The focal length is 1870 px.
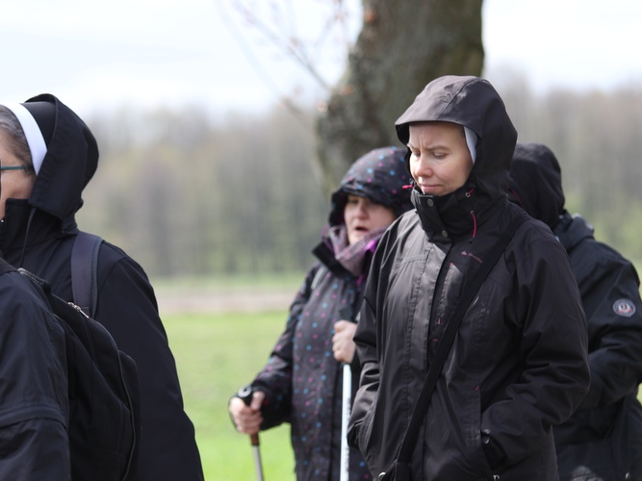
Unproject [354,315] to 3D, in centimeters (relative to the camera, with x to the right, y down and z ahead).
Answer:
(15, 33, 834)

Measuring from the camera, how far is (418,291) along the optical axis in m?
6.21

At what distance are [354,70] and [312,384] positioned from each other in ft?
14.1

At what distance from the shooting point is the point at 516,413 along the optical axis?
5.74 metres

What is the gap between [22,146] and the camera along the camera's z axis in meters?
6.07

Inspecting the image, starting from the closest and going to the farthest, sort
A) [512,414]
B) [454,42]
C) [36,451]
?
[36,451], [512,414], [454,42]

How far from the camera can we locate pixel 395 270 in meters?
6.57

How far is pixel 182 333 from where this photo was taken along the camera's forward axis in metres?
64.9

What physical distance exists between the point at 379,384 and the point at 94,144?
51.1 inches

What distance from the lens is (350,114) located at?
12163mm

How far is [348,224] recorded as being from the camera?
339 inches

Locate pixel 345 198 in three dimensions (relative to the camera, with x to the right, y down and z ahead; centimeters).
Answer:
(12, -20, 897)

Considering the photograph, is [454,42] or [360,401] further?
[454,42]

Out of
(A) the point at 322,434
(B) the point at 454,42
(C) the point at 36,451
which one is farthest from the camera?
(B) the point at 454,42

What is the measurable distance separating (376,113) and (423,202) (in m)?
5.98

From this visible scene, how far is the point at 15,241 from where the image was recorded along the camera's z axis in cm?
615

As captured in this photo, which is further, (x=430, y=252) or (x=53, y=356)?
(x=430, y=252)

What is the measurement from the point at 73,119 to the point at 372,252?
2.23 metres

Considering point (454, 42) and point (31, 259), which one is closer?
point (31, 259)

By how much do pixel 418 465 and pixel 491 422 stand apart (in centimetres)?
38

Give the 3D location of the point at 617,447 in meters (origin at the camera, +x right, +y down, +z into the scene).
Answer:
(1.19, 0.83, 7.52)

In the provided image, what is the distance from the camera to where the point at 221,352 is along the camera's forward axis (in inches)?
2096

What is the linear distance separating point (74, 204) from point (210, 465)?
14988mm
